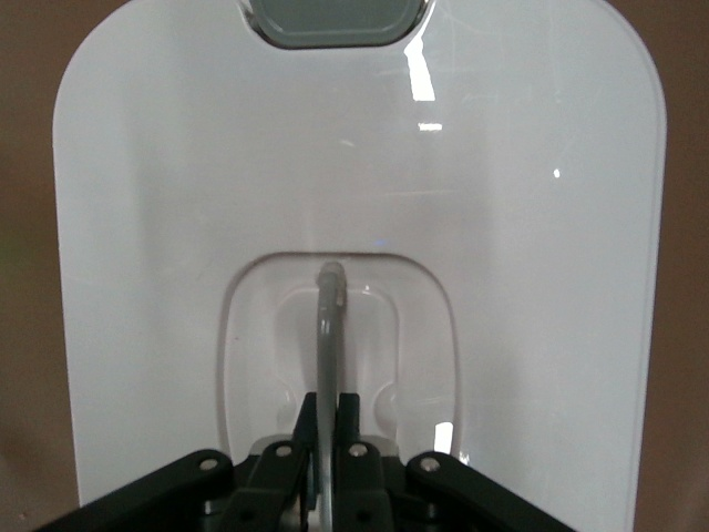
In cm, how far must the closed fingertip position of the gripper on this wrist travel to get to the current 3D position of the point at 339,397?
1.5

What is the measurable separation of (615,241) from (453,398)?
0.264 ft

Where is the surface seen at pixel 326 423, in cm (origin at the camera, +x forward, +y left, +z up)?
(13.7, 1.0, -4.9)

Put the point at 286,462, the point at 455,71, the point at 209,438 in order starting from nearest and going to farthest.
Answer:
the point at 286,462, the point at 455,71, the point at 209,438

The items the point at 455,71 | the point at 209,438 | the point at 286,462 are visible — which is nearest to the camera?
the point at 286,462

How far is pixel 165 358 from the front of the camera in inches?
6.80

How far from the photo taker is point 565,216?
149 mm

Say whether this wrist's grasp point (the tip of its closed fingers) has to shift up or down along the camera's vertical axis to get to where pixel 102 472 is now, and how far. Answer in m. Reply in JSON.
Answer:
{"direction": "down", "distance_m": 0.025}

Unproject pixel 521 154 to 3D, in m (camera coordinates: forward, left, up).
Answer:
(0.147, -0.056, 0.040)

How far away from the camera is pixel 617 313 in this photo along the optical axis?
152 millimetres

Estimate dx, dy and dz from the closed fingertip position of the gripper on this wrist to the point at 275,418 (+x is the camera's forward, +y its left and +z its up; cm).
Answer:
(1.0, 2.3, 0.2)

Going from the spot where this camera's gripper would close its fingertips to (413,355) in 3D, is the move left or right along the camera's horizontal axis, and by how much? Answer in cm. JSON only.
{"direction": "right", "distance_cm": 3.1}

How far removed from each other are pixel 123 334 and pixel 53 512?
1.795 feet

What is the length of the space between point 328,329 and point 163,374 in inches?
2.92

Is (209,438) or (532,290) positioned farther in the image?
(209,438)

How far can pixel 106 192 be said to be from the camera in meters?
0.17

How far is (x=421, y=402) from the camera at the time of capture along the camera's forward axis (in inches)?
6.46

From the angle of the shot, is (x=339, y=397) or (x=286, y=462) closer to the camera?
(x=286, y=462)

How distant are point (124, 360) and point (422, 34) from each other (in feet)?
0.55

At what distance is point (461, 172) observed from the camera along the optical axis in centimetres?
15.0

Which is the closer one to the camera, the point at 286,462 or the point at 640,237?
the point at 286,462

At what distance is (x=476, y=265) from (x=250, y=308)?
87 mm

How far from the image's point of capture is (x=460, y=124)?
0.15 metres

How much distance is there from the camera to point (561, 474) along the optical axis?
163 millimetres

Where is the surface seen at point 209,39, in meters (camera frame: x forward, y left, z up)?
(0.151, 0.052, 0.082)

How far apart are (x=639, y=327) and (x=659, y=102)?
0.253ft

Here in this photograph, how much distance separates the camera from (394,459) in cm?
12.5
